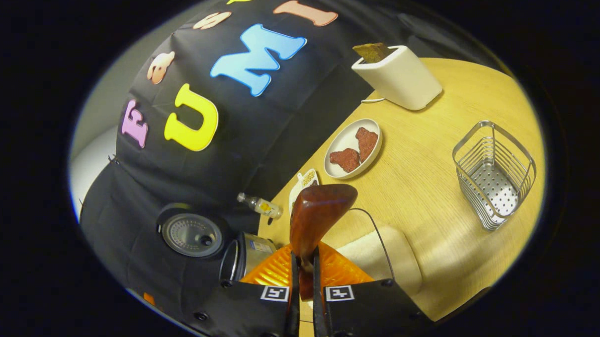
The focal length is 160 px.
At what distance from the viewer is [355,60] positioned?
54.0cm

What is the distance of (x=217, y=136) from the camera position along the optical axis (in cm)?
67.6

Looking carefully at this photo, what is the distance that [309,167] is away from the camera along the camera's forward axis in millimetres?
684

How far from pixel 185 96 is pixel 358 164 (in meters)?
0.855

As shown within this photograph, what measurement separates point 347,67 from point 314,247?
2.572 feet

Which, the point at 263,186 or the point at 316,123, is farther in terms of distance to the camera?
the point at 263,186

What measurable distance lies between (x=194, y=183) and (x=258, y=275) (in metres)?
0.907

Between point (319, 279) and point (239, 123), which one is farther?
point (239, 123)

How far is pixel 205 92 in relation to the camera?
0.571m

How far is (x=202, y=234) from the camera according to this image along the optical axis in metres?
0.393

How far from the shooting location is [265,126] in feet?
2.274

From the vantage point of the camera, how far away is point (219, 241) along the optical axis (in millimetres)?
394

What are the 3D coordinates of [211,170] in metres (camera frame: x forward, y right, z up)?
(0.749, -0.475, -0.010)

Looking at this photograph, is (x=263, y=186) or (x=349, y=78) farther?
(x=263, y=186)

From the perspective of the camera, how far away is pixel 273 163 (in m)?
0.785

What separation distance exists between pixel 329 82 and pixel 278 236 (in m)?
0.789

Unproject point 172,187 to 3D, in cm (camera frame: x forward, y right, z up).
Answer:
(75.4, -81.5, -12.3)

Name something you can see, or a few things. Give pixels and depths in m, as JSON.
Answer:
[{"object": "yellow label", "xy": [260, 206], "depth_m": 0.603}, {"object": "pale wooden table", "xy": [434, 157], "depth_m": 0.221}]
